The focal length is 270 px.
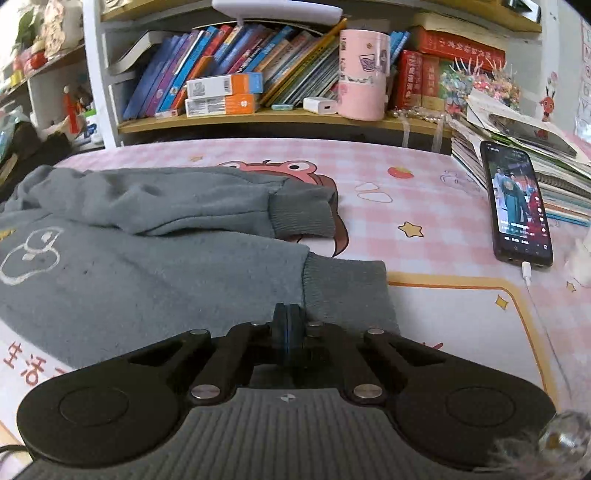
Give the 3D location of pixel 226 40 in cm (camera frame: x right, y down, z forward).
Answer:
(-12.1, -41.6, 43.2)

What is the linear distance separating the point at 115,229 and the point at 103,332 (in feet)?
0.39

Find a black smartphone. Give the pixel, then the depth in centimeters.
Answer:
(519, 207), 20.2 centimeters

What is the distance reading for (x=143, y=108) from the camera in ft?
1.75

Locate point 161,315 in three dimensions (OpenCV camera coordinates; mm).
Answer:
(-74, 41, 149)

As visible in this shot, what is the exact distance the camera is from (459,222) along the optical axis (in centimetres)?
25.4

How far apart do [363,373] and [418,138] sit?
0.49m

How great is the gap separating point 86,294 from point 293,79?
0.50 meters

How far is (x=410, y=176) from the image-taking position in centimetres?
33.8

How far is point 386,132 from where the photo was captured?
0.45m

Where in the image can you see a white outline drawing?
[30,259]

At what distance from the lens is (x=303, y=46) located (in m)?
0.43

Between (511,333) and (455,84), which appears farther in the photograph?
(455,84)

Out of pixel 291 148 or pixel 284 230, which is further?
pixel 291 148

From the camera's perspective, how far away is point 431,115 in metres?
0.44

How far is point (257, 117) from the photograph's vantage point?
466mm

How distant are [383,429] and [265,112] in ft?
1.71

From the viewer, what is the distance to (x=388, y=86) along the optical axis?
445 mm

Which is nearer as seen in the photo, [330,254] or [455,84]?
[330,254]
